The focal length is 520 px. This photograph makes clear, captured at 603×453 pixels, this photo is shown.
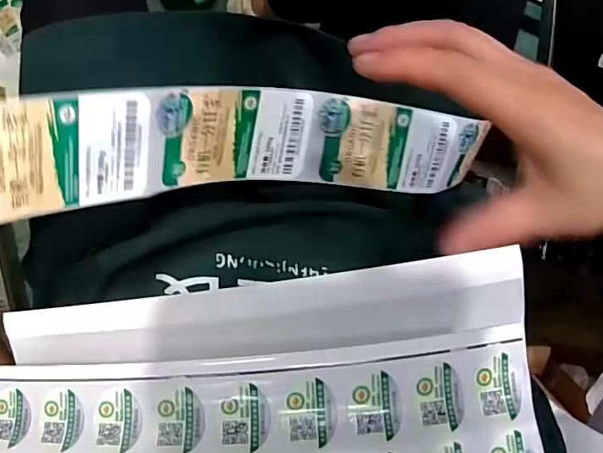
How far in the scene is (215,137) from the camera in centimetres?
30.8

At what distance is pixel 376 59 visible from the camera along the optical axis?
0.699ft

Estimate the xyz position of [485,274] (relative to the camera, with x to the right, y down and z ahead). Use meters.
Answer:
(0.065, 0.016, 0.171)

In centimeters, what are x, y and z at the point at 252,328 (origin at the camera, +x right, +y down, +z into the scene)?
(-1.7, 3.7, 18.4)

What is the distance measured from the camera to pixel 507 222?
0.731 ft

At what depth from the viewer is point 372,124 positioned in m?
0.354

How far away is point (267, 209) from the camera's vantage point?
14.21 inches

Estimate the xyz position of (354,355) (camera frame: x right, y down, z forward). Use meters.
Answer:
(0.018, 0.041, 0.162)

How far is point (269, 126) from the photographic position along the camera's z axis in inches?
12.90

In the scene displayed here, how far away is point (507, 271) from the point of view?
6.69 inches

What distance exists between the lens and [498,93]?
7.85 inches

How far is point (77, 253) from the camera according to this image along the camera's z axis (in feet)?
1.189
